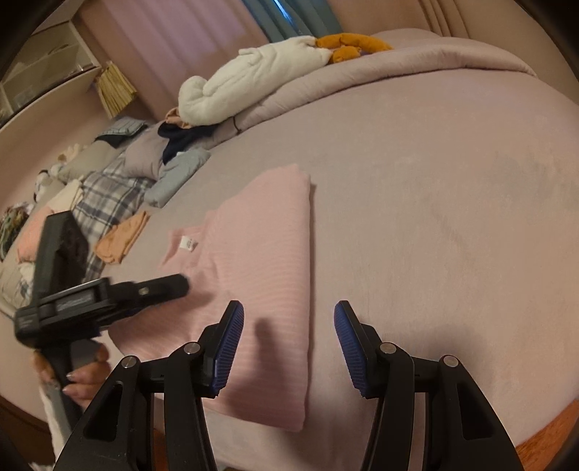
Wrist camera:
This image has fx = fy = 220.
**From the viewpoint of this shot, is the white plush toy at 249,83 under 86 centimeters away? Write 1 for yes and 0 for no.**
1

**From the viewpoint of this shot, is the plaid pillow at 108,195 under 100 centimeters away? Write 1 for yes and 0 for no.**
1

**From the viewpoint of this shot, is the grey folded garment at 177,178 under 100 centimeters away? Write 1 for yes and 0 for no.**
1

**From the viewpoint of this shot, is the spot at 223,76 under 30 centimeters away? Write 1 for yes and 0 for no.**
0

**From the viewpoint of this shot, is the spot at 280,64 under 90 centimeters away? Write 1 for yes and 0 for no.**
1

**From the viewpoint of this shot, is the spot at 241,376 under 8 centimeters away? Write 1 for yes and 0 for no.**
0

